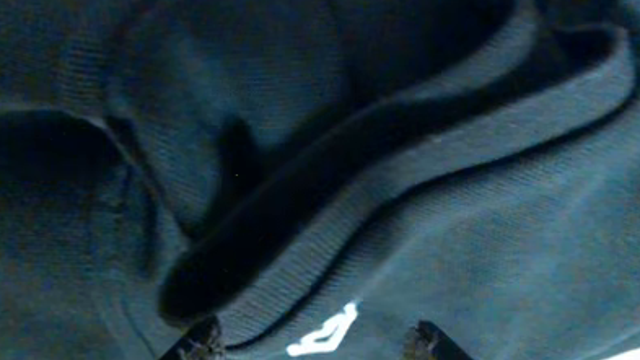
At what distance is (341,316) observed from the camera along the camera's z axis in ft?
0.386

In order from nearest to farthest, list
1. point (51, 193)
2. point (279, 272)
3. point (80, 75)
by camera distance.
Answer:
point (80, 75)
point (279, 272)
point (51, 193)

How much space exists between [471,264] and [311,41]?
62mm

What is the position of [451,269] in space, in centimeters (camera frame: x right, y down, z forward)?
(3.0, 2.0, 12.0)

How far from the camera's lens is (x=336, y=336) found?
123 millimetres

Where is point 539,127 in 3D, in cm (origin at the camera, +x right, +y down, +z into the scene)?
(4.0, -1.0, 9.7)

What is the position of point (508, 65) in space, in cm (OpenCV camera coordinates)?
(3.4, -2.0, 9.4)

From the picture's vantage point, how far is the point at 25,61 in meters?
0.080

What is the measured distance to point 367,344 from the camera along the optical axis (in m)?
0.130

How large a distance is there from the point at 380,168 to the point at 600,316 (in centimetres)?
9.0

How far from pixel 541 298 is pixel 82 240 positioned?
118mm

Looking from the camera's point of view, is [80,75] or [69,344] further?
[69,344]

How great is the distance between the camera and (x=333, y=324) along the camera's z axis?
118 millimetres

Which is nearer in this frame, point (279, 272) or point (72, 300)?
point (279, 272)

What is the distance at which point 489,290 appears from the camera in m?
0.130

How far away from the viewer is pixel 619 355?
0.215m

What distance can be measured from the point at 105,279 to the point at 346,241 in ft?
0.228

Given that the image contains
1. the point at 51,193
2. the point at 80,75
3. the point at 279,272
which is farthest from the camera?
the point at 51,193

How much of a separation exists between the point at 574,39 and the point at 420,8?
30mm

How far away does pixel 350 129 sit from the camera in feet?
0.315

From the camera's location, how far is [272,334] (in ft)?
0.353

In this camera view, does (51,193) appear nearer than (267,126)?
No

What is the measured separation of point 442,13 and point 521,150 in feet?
0.109
